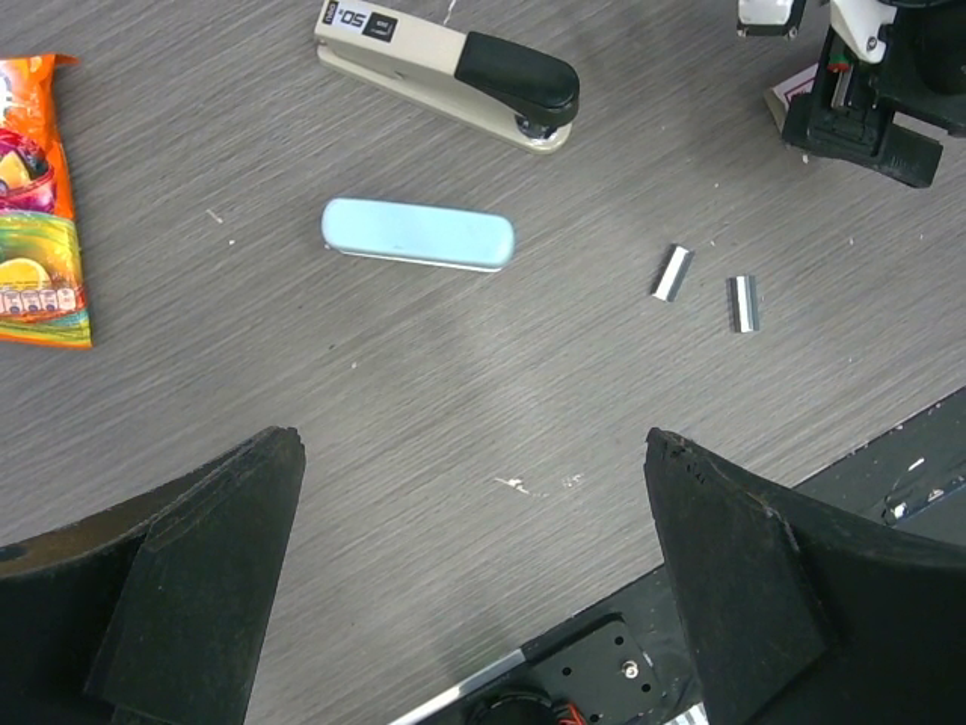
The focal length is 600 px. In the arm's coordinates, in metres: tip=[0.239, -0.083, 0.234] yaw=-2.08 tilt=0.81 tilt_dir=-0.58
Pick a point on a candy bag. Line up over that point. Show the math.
Candy bag: pixel (41, 283)
Where the gripper would land: (448, 370)
Offset right in the image ≈ -0.224 m
Offset up in the image ≈ 0.050 m
Image right, in the arm's axes = (cos(yaw), sin(yaw)) = (cos(-2.08), sin(-2.08)) = (-0.487, -0.873)
Image up, in the arm's axes = (-sin(yaw), cos(yaw)) = (0.873, -0.487)
Move = offset right × image right + offset up × image up = -0.224 × (-0.487, -0.873) + 0.050 × (0.873, -0.487) = (0.153, 0.171) m
New position = tip + move = (0.239, -0.083) + (0.153, 0.171) = (0.392, 0.088) m
Distance to move = √(0.153² + 0.171²) = 0.229 m
Lined up before the move (within 0.02 m)? 0.229 ≥ 0.02, so no
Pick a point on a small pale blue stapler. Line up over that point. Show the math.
Small pale blue stapler: pixel (384, 230)
Where the gripper would land: (448, 370)
Offset right in the image ≈ -0.035 m
Offset up in the image ≈ 0.078 m
Image right, in the arm's axes = (cos(yaw), sin(yaw)) = (cos(-2.08), sin(-2.08)) = (-0.487, -0.873)
Image up, in the arm's axes = (-sin(yaw), cos(yaw)) = (0.873, -0.487)
Move = offset right × image right + offset up × image up = -0.035 × (-0.487, -0.873) + 0.078 × (0.873, -0.487) = (0.085, -0.007) m
New position = tip + move = (0.239, -0.083) + (0.085, -0.007) = (0.324, -0.090) m
Distance to move = √(0.085² + (-0.007)²) = 0.085 m
Lined up before the move (within 0.02 m)? 0.085 ≥ 0.02, so no
